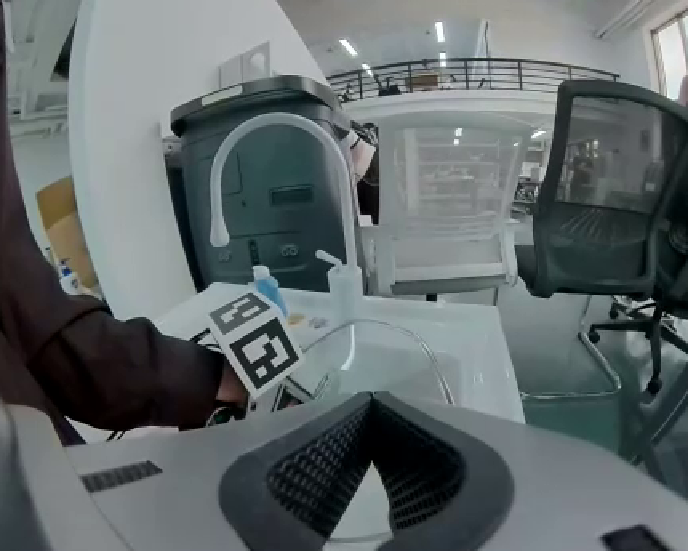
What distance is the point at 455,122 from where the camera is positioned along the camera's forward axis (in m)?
0.512

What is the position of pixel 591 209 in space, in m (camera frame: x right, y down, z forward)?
(0.715, -0.198, 0.480)

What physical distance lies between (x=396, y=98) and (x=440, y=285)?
544.9cm

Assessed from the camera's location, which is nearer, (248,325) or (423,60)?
(248,325)

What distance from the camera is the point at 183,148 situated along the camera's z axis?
67.2 centimetres

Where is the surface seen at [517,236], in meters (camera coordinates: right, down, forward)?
(0.628, -0.145, 0.739)

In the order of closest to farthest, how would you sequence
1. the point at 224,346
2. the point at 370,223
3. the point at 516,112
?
the point at 224,346 → the point at 370,223 → the point at 516,112

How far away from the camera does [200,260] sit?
31.15 inches

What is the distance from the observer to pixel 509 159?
57.7 centimetres

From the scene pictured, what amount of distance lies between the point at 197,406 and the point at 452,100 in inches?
240.70

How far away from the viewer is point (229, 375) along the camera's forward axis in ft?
0.705

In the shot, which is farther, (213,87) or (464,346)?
(213,87)

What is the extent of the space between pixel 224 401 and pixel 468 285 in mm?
738

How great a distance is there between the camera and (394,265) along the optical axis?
2.441 ft

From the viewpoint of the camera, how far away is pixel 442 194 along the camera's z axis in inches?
26.40

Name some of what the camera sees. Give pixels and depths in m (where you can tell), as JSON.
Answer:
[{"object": "lid", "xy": [391, 346], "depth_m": 0.377}, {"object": "black office chair", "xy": [639, 218]}]

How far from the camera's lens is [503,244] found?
0.723 metres

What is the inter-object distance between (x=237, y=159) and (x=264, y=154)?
0.284 feet
